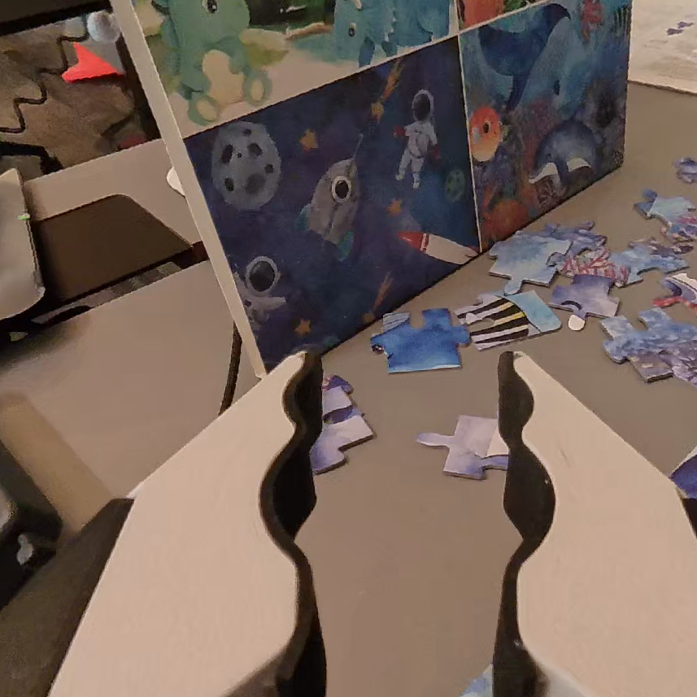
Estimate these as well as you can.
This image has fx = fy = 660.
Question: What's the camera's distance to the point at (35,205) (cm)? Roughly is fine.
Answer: 47cm

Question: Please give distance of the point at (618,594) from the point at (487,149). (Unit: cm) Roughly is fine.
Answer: 32cm

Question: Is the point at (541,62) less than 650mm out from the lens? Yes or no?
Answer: yes

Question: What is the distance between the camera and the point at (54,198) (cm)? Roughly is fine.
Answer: 48cm

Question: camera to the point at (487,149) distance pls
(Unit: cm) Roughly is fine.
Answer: 36cm

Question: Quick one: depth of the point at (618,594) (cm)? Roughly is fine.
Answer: 7cm

